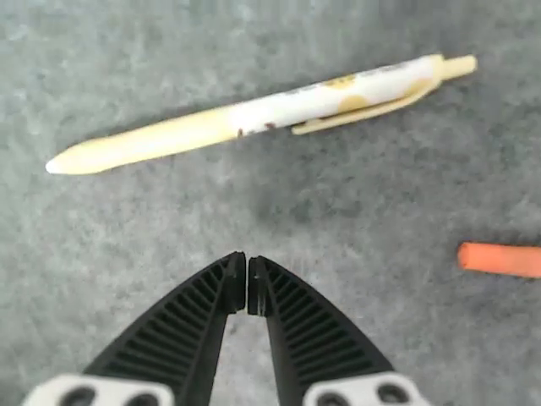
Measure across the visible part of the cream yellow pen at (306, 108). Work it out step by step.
Real size ≈ 15.2 cm
Edges: (51, 173), (477, 66)
Apparent size = sqrt((477 - 51)^2 + (173 - 66)^2) = 439 px
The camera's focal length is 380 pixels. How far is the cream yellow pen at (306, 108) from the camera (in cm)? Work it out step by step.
Depth = focal length * real size / apparent size = 380 * 15.2 / 439 = 13.2 cm
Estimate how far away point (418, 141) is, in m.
0.130
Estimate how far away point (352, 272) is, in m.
0.141
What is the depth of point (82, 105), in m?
0.135
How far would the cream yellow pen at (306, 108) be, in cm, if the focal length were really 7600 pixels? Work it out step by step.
Depth = focal length * real size / apparent size = 7600 * 15.2 / 439 = 263.1 cm
